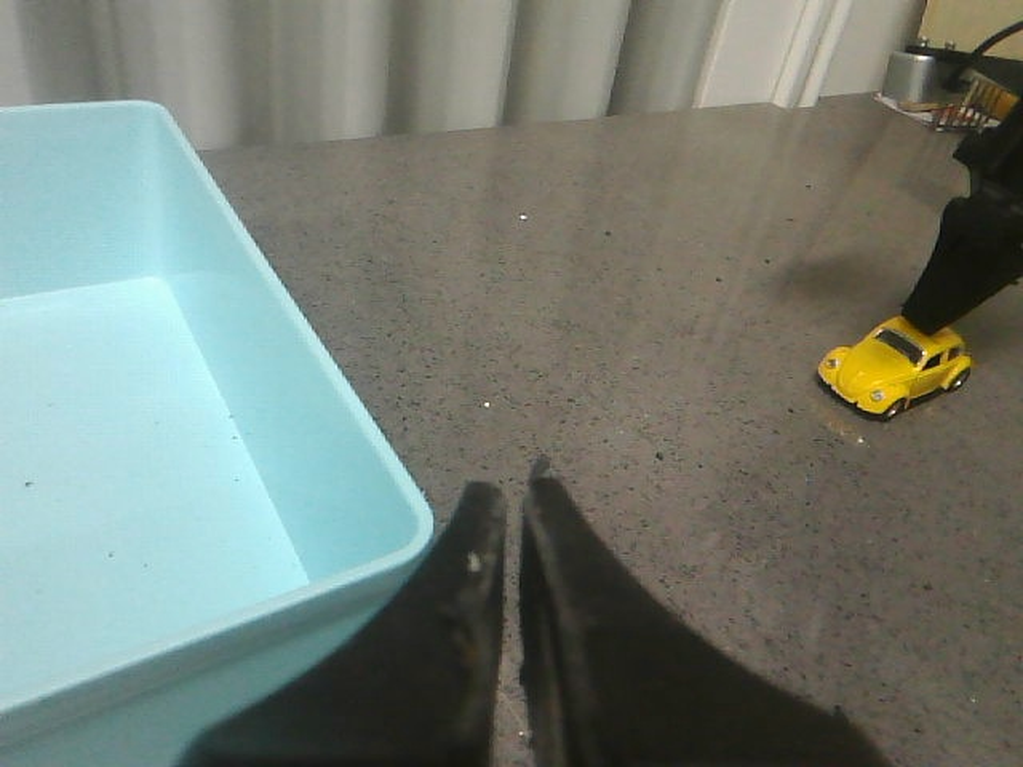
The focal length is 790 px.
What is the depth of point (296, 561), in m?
0.297
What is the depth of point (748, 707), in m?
0.060
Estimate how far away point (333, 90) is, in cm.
63.7
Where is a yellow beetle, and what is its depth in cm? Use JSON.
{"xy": [897, 366], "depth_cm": 44.9}
